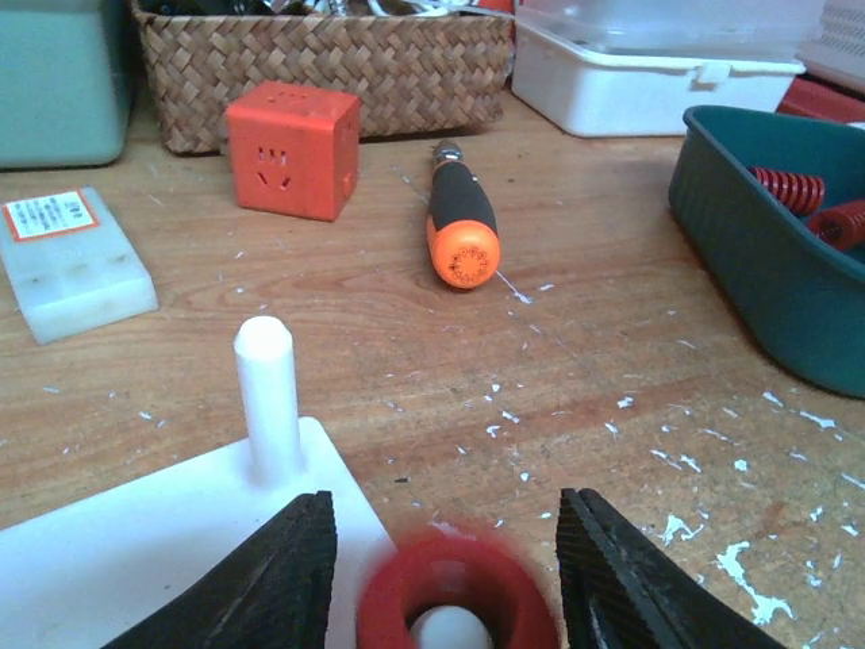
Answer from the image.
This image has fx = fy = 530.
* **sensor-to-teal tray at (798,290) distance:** 23.2 centimetres
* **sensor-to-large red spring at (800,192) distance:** 37.9 centimetres
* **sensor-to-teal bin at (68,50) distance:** 27.7 centimetres
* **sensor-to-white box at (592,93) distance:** 45.3 centimetres
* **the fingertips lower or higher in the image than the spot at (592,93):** lower
